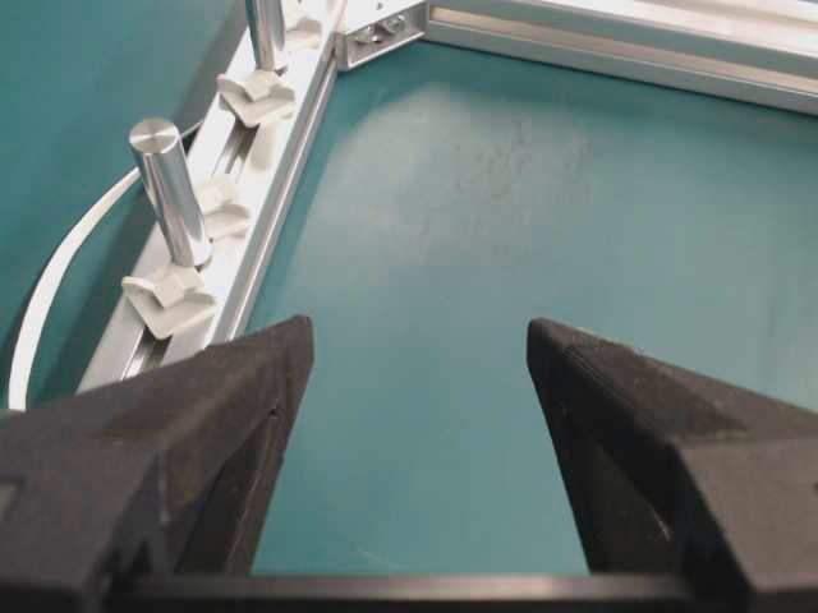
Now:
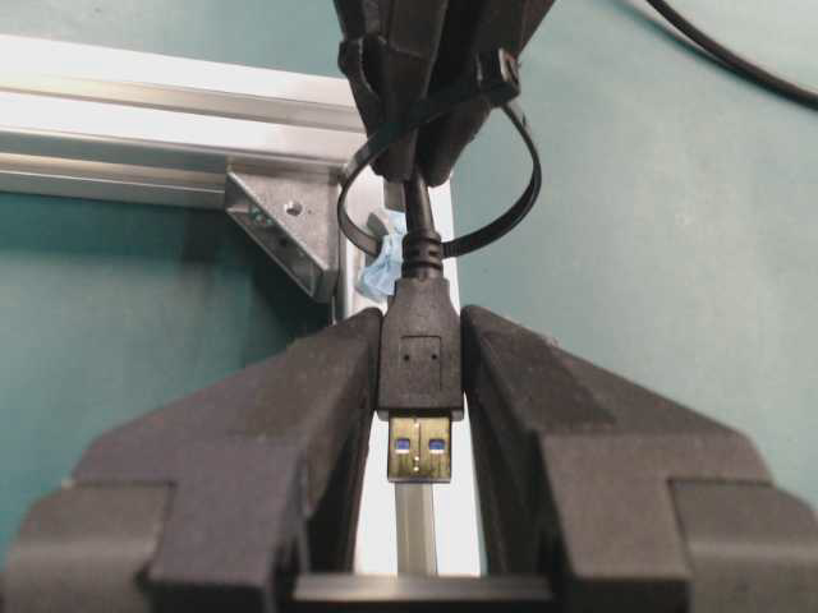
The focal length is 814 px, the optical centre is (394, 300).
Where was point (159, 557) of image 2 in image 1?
on the gripper
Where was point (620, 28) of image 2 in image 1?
out of view
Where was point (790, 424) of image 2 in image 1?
out of view
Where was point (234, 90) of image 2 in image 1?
out of view
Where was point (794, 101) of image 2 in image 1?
out of view
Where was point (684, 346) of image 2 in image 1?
out of view
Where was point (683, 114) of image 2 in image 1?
out of view
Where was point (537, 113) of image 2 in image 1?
out of view
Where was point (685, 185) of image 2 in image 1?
out of view
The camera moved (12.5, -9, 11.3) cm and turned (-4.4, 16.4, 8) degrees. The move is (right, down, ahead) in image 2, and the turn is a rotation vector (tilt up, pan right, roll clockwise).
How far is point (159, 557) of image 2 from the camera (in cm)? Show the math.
Match in image 1: it moves with the camera, so can't triangulate
Depth by eye ≈ 8.8 cm
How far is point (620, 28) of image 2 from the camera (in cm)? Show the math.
Match in image 1: out of view, so can't triangulate
Depth by eye ≈ 30.1 cm
